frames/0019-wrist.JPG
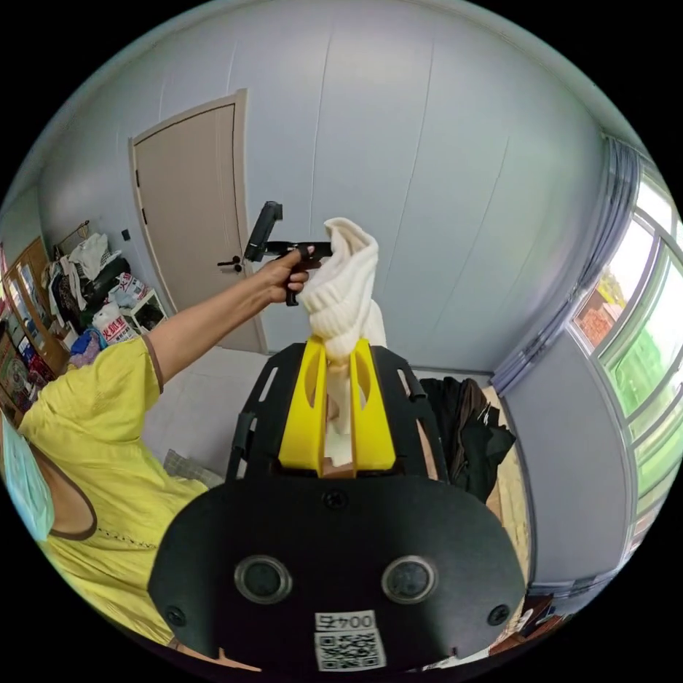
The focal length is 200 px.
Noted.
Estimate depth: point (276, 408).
Looks like 7.5 centimetres.

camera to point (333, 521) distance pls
3.8 centimetres from the camera.

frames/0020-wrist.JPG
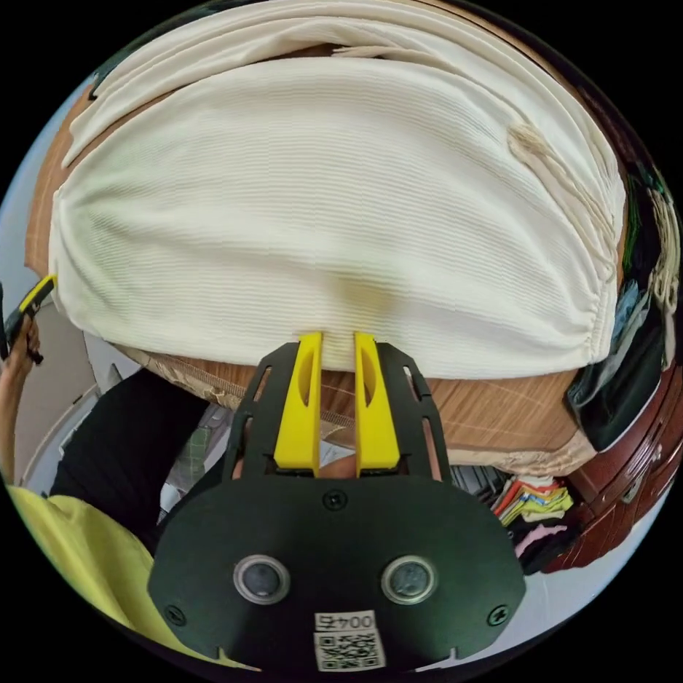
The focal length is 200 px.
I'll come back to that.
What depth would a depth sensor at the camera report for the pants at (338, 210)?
Close to 10.4 centimetres.

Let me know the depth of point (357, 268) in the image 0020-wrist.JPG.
It's roughly 11.5 centimetres from the lens.

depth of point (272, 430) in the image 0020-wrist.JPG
6.7 centimetres or so.

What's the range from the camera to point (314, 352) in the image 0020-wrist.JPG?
Maybe 10.5 centimetres.

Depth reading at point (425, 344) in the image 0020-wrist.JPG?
13.8 centimetres from the camera.

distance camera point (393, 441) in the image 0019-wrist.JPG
It's 6.5 centimetres away.

